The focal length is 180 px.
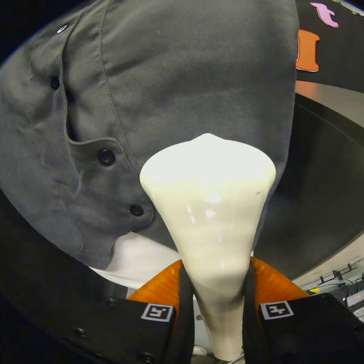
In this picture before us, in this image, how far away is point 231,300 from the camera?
0.319ft

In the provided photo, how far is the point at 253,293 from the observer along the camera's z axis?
82mm

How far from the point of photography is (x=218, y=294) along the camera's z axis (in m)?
0.099

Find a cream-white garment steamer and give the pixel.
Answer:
(210, 213)

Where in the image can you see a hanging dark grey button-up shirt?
(169, 86)

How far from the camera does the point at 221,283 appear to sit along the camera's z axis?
0.101 m

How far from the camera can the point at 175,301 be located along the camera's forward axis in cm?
8.3

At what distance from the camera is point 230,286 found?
10.0 centimetres

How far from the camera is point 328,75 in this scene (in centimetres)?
57.2

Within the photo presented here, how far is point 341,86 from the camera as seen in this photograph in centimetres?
58.9
